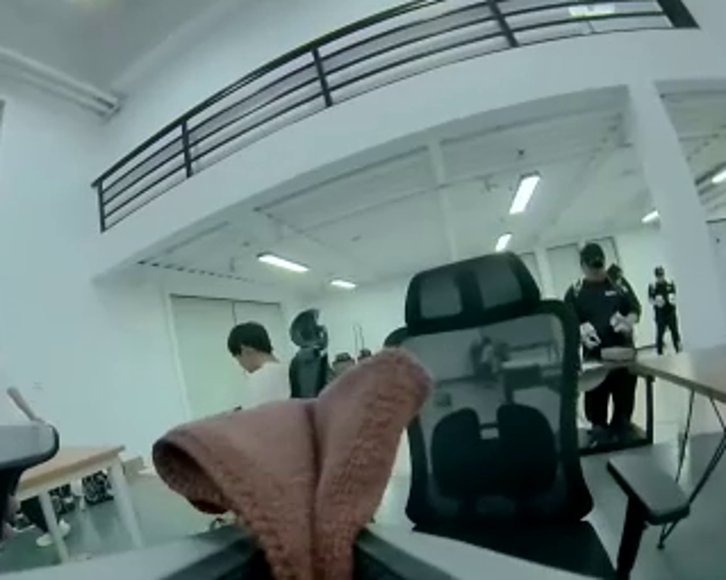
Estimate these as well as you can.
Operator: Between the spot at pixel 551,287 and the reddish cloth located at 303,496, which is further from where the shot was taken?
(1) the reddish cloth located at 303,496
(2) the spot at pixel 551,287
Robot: 2
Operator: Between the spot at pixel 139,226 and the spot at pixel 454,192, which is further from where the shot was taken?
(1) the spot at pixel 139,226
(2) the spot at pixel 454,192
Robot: 2
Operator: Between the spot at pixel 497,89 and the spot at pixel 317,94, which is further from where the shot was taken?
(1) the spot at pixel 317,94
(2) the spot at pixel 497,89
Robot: 1
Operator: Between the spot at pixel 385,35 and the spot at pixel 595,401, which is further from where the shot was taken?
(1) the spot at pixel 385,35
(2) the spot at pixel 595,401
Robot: 1
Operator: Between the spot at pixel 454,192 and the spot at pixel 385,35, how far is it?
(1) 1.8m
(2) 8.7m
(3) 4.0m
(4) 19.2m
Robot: 1
